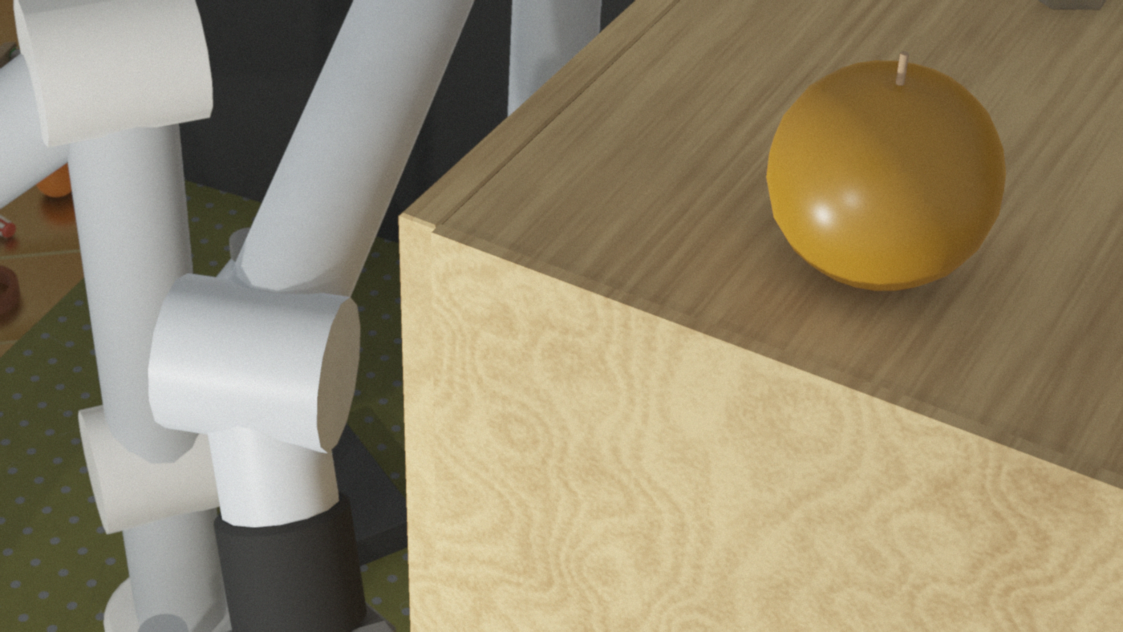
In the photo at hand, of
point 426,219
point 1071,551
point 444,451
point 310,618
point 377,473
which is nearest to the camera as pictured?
point 1071,551

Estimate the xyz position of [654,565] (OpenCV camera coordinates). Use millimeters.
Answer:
(31, 83, 659)

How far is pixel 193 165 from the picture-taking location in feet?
5.835

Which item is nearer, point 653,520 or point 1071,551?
point 1071,551

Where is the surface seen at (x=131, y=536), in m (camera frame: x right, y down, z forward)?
(-0.276, 0.142, 1.270)

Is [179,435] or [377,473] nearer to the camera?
[179,435]

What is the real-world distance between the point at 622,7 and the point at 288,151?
59.3 centimetres

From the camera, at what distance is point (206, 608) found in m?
1.312

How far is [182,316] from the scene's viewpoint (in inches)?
34.82

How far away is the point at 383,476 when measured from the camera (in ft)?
4.792

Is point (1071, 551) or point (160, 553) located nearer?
point (1071, 551)

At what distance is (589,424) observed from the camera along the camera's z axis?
0.638m

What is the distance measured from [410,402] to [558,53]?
0.583 meters

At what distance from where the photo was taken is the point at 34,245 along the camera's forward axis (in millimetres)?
2745

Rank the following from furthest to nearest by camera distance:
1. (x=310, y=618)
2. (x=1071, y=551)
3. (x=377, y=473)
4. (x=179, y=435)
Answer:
(x=377, y=473)
(x=179, y=435)
(x=310, y=618)
(x=1071, y=551)

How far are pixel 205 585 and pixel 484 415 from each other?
2.253ft

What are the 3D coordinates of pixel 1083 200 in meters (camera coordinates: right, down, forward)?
(0.172, -0.038, 0.651)

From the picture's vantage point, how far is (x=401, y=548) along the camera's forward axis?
4.722ft

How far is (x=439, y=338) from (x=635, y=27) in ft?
0.501

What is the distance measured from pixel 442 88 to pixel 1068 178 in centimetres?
99.4

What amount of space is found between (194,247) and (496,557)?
3.504 feet

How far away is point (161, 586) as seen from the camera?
1286mm

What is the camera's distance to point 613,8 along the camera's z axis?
4.903 feet
